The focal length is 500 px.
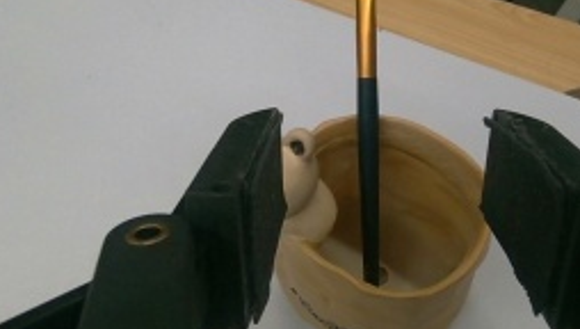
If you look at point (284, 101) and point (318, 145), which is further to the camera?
point (284, 101)

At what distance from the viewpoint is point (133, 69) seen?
34.6 centimetres

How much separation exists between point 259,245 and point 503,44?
0.322 metres

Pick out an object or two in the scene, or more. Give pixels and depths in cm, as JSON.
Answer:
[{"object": "brush", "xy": [368, 129], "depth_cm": 15.4}, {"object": "cup", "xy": [412, 305], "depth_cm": 14.9}]

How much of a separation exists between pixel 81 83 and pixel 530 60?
30.9cm

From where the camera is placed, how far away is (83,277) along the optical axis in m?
0.257

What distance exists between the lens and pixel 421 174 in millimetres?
199

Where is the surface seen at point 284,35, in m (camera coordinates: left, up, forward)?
(0.003, 0.091, 0.348)

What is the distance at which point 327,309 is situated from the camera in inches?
6.95

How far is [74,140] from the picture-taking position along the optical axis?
31.5 centimetres

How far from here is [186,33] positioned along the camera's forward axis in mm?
363

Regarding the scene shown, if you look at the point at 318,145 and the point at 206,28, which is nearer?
the point at 318,145

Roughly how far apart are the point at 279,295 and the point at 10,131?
0.208 metres

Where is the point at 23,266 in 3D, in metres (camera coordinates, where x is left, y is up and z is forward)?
(0.132, -0.050, 0.267)

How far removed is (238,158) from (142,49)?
0.299m

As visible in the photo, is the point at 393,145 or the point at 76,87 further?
the point at 76,87

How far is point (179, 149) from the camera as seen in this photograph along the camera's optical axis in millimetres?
298

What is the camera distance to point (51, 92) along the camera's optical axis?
1.125 ft
